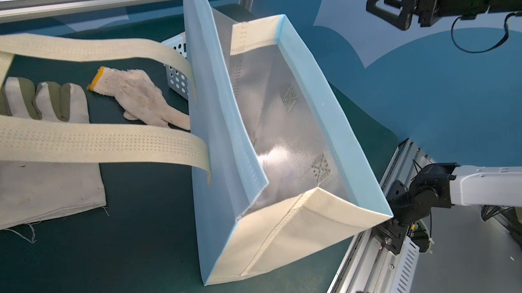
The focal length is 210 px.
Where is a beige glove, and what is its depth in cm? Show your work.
Location: (134, 91)
Edges: (100, 67), (171, 123)
Apparent size = √((171 − 100)² + (123 − 67)²) = 90 px
Actual size ≈ 17.2 cm
Depth = focal length × actual size / apparent size = 210 × 17.2 / 90 = 40.1 cm
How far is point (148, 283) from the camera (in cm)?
29.3
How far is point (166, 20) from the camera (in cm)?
56.3
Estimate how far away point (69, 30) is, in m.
0.45
